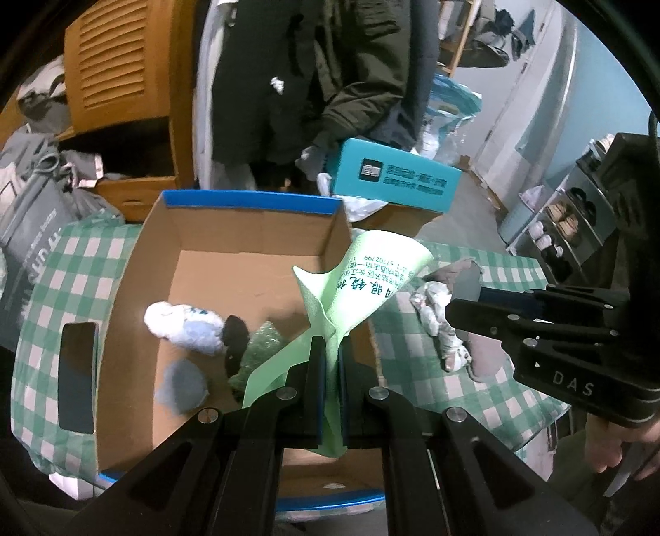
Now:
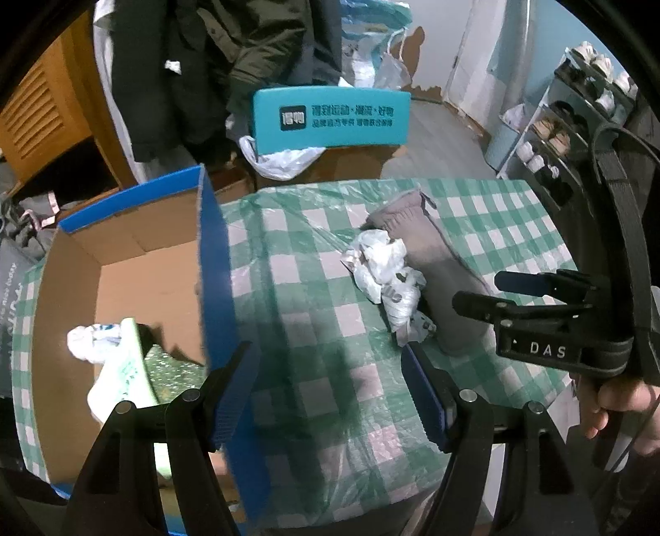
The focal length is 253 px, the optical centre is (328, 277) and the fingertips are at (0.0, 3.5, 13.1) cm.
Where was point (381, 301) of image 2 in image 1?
[438, 334]
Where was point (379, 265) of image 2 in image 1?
[442, 308]
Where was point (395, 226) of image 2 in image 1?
[453, 282]
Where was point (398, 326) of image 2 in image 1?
[449, 353]
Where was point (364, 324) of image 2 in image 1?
[424, 350]
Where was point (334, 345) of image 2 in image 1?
[405, 362]
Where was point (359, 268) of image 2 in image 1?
[424, 308]
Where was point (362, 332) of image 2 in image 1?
[422, 356]
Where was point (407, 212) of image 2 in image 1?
[462, 273]
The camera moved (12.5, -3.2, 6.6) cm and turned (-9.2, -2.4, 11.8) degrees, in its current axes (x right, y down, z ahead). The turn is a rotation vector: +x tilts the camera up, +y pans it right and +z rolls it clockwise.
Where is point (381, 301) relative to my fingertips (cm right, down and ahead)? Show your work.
In image 1: (438, 334)
Lens distortion: too large to triangulate
Estimated depth ≈ 28.9 cm
Right of the camera ≈ 6.2 cm
Down from the camera ≈ 2.7 cm
From the fingertips = (right, down, depth) − fingertips = (6.2, 2.7, 28.9) − (0.0, 3.5, 13.1) = (6.2, -0.8, 15.8) cm
Between the fingers? no
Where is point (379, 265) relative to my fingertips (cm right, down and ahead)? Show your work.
In image 1: (442, 308)
Lens distortion: too large to triangulate
Estimated depth ≈ 26.4 cm
Right of the camera = (x − centre x) × depth / focal length = (379 − 328) × 26.4 / 253 = 5.3 cm
Down from the camera = (y − centre y) × depth / focal length = (265 − 277) × 26.4 / 253 = -1.3 cm
From the fingertips = (right, down, depth) − fingertips = (5.3, -1.3, 26.4) − (0.0, 3.5, 13.1) = (5.3, -4.8, 13.3) cm
Between the fingers? no
